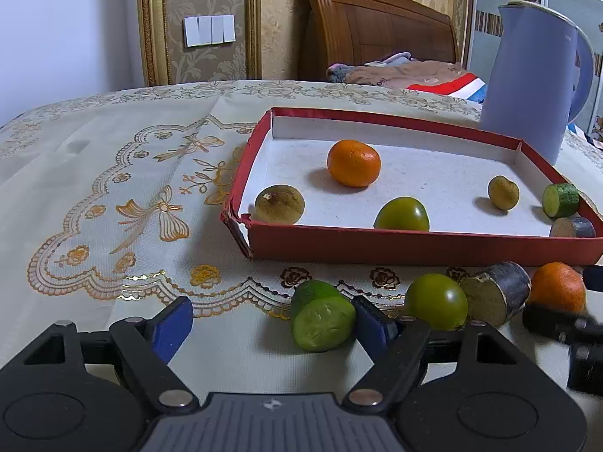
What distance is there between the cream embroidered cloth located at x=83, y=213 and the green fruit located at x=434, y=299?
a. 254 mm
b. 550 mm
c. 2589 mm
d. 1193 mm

a

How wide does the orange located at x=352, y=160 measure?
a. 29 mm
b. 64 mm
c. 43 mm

c

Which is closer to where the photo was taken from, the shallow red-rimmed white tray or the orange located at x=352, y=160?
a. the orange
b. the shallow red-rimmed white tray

a

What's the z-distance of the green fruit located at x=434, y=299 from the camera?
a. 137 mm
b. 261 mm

a

